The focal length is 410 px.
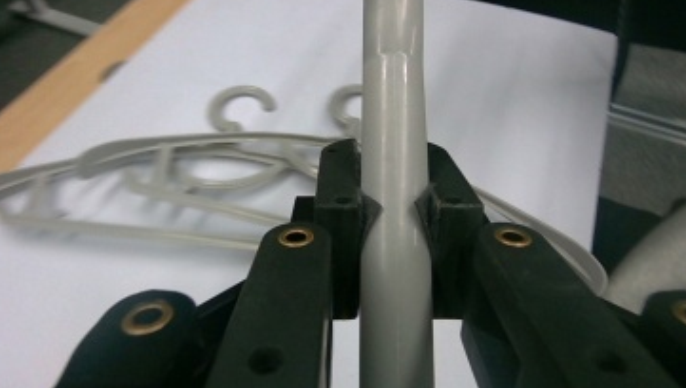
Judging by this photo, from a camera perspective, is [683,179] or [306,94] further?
[683,179]

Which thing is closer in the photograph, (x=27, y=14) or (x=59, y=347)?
(x=59, y=347)

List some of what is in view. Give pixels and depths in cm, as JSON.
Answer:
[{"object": "bar", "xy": [392, 250], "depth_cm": 8.8}]

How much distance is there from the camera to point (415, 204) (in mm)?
92

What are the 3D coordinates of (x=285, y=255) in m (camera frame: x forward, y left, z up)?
(0.074, 0.010, -0.011)

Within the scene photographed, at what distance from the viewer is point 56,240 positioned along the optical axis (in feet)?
1.143

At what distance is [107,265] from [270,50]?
10.96 inches

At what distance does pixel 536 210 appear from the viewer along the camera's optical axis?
34.6cm

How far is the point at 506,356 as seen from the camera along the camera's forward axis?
0.227 feet

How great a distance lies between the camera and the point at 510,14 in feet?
1.580

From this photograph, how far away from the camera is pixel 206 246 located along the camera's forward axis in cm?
34.1

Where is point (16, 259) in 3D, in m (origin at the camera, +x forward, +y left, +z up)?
(0.341, 0.267, -0.054)

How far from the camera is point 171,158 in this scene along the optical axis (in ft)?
1.252

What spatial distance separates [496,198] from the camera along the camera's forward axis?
343 millimetres

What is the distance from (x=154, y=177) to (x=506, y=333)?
0.367m

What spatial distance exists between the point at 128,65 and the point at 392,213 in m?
0.472

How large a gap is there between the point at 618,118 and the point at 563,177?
44.15 inches

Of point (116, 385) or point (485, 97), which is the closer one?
point (116, 385)
